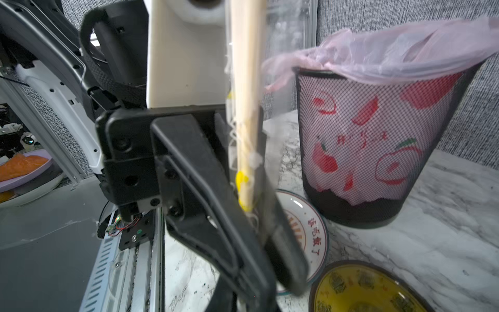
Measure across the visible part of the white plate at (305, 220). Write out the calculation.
Real size: about 14.7 cm
Edge pixels: (295, 194), (322, 270)
Size in the image = sqrt((322 - 295)^2 + (270 - 194)^2) = 81 px
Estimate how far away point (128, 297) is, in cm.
30.2
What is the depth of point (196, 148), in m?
0.08
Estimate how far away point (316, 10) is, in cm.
71.2
